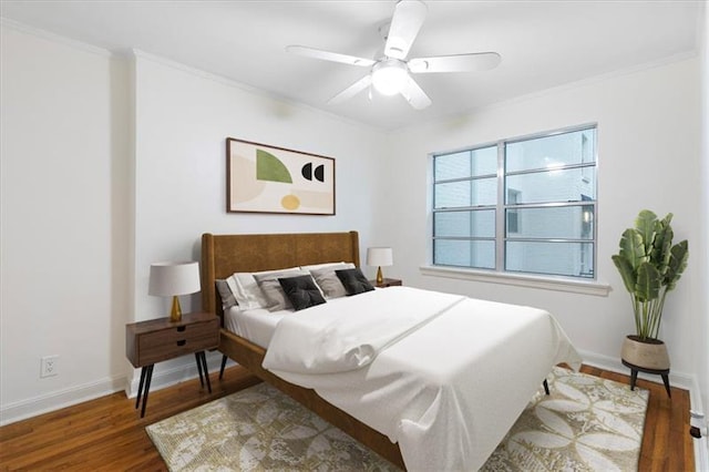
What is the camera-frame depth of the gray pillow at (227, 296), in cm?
291.3
